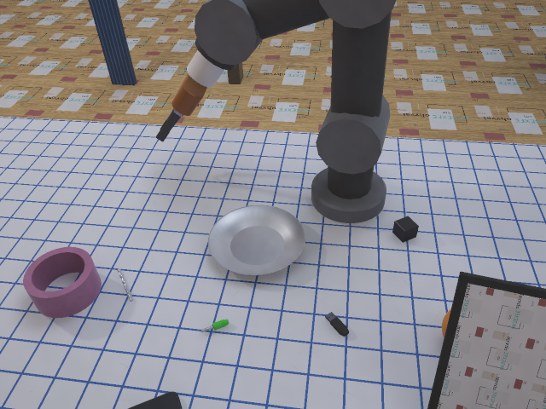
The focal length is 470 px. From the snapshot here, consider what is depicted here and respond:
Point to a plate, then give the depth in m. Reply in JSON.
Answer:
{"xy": [257, 239], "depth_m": 0.795}

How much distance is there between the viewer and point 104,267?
766 mm

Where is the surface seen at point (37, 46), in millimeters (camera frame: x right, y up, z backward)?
(-1495, 1003, -2974)

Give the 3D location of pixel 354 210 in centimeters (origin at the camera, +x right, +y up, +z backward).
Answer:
(13.9, -0.9, -80.0)

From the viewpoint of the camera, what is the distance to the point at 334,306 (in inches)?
27.30

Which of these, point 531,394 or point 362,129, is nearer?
point 531,394

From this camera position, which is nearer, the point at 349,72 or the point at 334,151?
the point at 349,72

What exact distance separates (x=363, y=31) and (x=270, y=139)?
1.416 ft

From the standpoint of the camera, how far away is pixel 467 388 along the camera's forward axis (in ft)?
1.729

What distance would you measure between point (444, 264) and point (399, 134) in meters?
1.443

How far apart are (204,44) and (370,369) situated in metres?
0.542

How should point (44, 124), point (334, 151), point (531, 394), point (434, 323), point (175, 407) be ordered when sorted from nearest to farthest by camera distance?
point (531, 394), point (175, 407), point (434, 323), point (334, 151), point (44, 124)

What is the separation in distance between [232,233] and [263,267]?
3.75 inches

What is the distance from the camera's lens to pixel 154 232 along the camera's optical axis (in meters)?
0.823

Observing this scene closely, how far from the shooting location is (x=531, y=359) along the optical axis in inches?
19.63

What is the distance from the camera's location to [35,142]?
1.049 m

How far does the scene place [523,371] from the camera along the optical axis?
50.4 cm

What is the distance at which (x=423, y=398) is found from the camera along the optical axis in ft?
1.922
